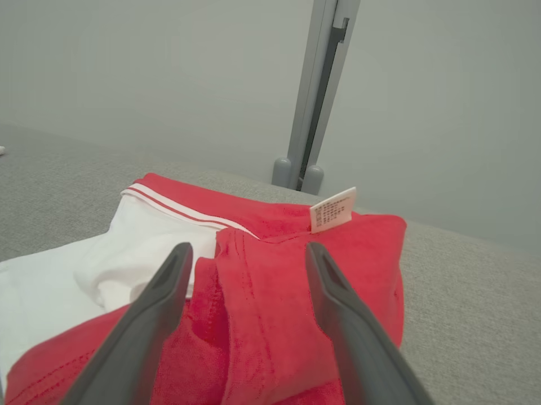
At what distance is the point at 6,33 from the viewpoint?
0.623 m

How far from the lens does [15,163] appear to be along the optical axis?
289 mm

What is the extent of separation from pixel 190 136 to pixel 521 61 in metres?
0.594

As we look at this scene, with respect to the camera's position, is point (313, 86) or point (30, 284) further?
point (313, 86)

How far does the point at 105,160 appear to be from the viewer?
0.322 meters

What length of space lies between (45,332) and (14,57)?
857 millimetres

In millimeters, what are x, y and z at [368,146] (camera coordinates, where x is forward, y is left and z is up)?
(565, -186, 106)

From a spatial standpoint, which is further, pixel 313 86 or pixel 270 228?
pixel 313 86

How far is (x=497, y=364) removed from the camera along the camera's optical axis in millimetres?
179

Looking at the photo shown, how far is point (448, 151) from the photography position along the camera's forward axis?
528 mm

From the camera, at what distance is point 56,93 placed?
27.07 inches

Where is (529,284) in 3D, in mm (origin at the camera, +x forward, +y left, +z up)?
(253, -227, -73)

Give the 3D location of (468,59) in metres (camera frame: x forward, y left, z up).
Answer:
(0.450, -0.293, 0.212)

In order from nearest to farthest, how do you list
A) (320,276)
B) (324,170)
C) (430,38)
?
(320,276)
(430,38)
(324,170)

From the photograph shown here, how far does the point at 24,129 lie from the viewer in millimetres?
379

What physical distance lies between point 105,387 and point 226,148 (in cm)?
62.7

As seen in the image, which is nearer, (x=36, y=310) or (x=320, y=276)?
(x=320, y=276)

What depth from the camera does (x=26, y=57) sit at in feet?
2.129

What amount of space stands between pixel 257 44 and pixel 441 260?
17.89 inches

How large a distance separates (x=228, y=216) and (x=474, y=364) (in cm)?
18.9

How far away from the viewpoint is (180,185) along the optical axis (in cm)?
24.9

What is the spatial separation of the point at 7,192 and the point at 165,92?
0.434m

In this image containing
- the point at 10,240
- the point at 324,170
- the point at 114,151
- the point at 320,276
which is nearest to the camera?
the point at 320,276
